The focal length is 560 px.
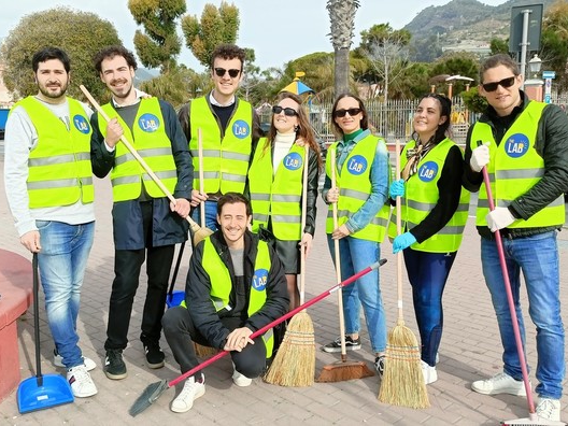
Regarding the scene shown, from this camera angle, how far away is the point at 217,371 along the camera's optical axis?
3941 mm

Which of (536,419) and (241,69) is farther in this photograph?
(241,69)

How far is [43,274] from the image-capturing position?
3.48 m

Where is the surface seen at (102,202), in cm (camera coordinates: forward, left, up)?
(1179, 388, 22)

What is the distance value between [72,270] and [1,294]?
0.57 m

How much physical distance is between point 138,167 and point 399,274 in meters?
1.81

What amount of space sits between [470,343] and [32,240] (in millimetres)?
3305

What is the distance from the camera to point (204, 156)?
4045 mm

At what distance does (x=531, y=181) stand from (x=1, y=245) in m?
7.17

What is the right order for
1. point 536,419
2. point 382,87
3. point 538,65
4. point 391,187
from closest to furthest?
point 536,419 < point 391,187 < point 538,65 < point 382,87

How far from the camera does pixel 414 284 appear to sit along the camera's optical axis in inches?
144

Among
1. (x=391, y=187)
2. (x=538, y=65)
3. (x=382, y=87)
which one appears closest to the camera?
(x=391, y=187)

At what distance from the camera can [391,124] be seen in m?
22.3

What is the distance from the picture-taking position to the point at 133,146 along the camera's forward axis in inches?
144

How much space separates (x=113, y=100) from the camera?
12.3ft

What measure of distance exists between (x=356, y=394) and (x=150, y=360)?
1452 mm

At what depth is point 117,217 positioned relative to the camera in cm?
364

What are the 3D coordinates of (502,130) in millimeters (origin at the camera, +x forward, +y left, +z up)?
(3240, -1236, 466)

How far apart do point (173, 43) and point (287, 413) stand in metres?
25.3

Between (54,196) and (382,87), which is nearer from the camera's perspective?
(54,196)

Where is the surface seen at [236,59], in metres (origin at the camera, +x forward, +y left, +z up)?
(3.91, 0.34, 1.07)

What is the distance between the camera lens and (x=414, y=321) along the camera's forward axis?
491 centimetres
